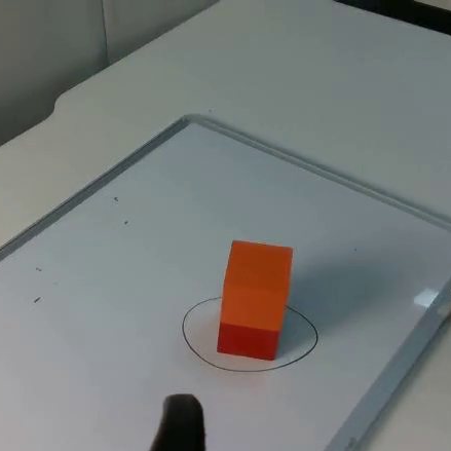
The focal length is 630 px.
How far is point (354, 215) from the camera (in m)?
0.679
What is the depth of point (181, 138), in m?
0.801
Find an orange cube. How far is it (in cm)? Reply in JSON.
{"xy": [257, 279], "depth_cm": 48.1}
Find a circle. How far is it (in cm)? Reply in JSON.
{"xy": [199, 326], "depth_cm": 57.8}
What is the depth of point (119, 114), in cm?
85.5
